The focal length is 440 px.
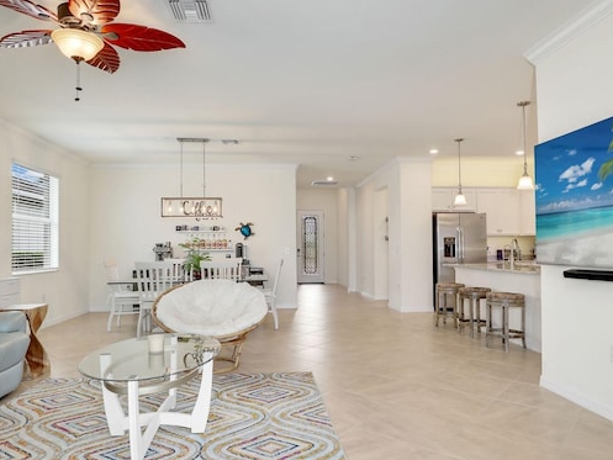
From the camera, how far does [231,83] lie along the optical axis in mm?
3934

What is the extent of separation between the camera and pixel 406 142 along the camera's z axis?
20.6 ft

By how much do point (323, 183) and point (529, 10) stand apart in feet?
24.1

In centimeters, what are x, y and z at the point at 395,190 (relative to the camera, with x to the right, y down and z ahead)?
(154, -69, 768)

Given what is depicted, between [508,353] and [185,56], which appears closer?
[185,56]

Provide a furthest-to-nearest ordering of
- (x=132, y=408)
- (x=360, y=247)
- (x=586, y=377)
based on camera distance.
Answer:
(x=360, y=247) → (x=586, y=377) → (x=132, y=408)

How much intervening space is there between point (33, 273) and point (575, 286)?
6095 millimetres

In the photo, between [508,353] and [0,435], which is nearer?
[0,435]

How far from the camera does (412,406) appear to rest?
3.08 meters

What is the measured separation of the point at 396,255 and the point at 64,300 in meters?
5.44

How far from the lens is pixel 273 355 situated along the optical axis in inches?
175

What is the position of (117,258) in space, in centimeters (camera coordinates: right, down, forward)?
(-332, 50, 754)

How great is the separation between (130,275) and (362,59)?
579 centimetres

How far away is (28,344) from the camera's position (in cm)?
356

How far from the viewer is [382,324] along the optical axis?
622cm

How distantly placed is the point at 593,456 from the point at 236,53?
3.44m

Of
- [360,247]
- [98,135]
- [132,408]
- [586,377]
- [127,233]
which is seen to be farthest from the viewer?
[360,247]

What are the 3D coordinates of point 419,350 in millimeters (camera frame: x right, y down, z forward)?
(1208, 1293, 4686)

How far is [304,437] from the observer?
2555 millimetres

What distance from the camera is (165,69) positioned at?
362 centimetres

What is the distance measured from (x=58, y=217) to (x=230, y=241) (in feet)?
9.01

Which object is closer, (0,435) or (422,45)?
(0,435)

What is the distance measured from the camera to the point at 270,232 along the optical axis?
783cm
